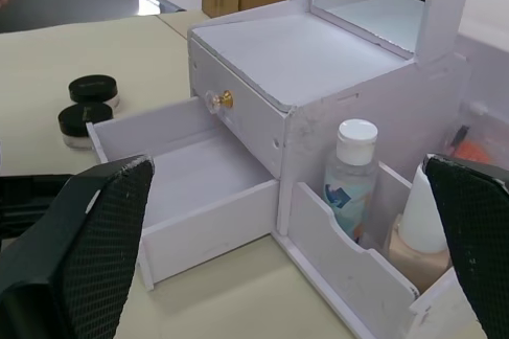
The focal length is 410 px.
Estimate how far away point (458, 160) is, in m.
0.094
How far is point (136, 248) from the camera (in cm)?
8.9
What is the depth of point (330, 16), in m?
0.370
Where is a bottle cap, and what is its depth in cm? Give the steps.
Location: (356, 133)
Opposite edges: (352, 164), (360, 119)
Size in pixels = √((360 − 352)² + (164 − 119)²) = 46 px
Actual size ≈ 2.7 cm
Depth = focal length × actual size / size in pixels = 410 × 2.7 / 46 = 24.1 cm
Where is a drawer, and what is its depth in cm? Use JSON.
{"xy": [183, 234], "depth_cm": 26.4}
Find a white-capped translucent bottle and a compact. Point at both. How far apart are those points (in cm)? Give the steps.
White-capped translucent bottle: at (350, 177), depth ≈ 24.9 cm
Compact: at (90, 88), depth ≈ 45.2 cm
Difference in the image plane ≈ 25.0 cm
Depth difference = 45.2 − 24.9 = 20.3 cm
Distance = √(difference in the image plane² + depth difference²) = √(25.0² + 20.3²) = 32.2 cm
